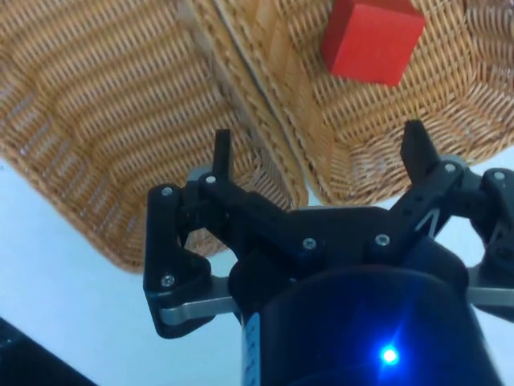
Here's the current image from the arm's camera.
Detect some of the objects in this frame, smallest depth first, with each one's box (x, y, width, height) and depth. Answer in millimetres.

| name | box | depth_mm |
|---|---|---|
| red cube | [321, 0, 105, 86] | 329 |
| brown wicker basket | [0, 0, 308, 271] | 410 |
| brown wicker basket | [214, 0, 300, 204] | 440 |

